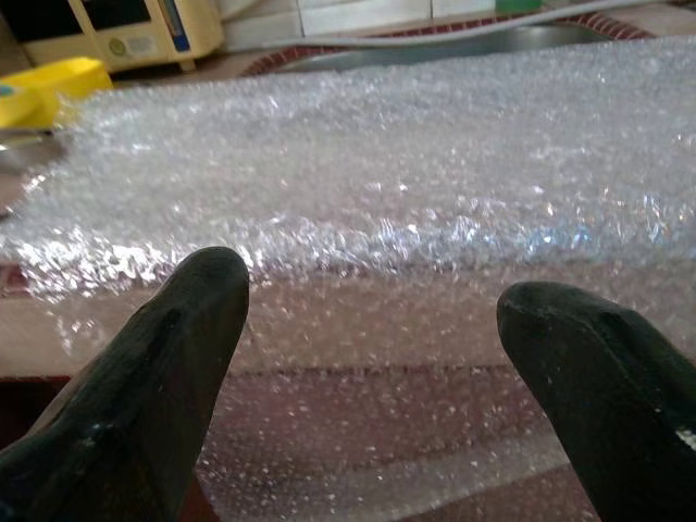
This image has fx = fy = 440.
what's the real distance point [498, 62] to point [473, 460]
(in centimeters) Tell me briefly.
About 24.2 cm, straight-line.
how much behind point [498, 62] is point [419, 40]
(in centimeters) Tell me briefly.
30.2 cm.
If I'm looking through this camera, how far away is point [599, 442]? (in centimeters) Tell me briefly.
The depth is 7.0 cm.
Range to point [226, 352]? (in centimeters) Tell me briefly.
It's about 9.4 cm away.
How far is point [101, 282] from where the picture was taken? (in centimeters) Tell me briefly.
21.0 cm, roughly.
How far does the camera sit from point [306, 124]? (in centimeters) Tell me briefly.
Estimated at 24.5 cm.
Report the depth value at point [473, 460]. (in centimeters) Tell me briefly.
Its depth is about 25.7 cm.
Using depth, how far is point [306, 124] from point [226, 352]? (in centimeters) Tell me briefly.
approx 17.9 cm
